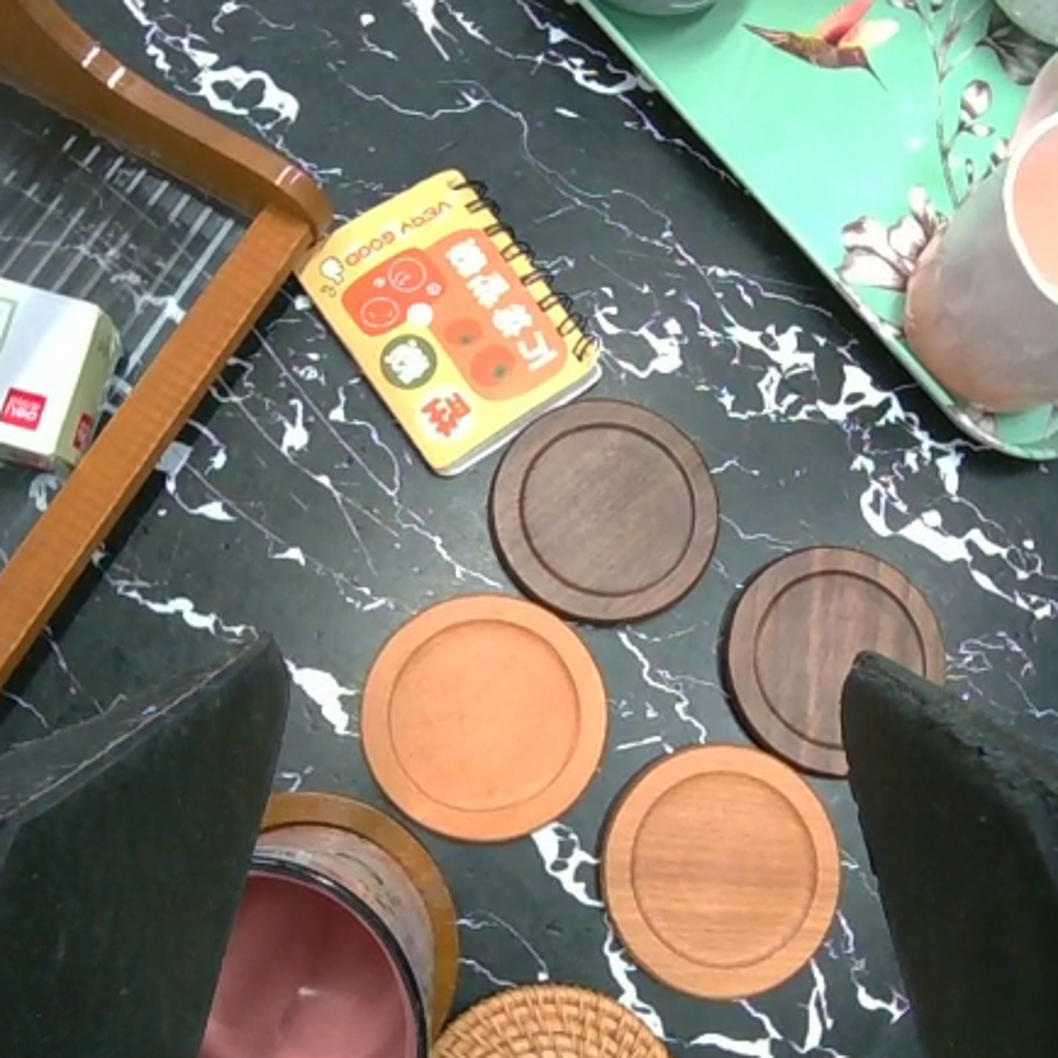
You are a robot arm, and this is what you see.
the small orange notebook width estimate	8 centimeters.
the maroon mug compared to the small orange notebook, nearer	The maroon mug.
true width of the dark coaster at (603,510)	9 centimeters.
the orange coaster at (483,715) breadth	9 centimeters.
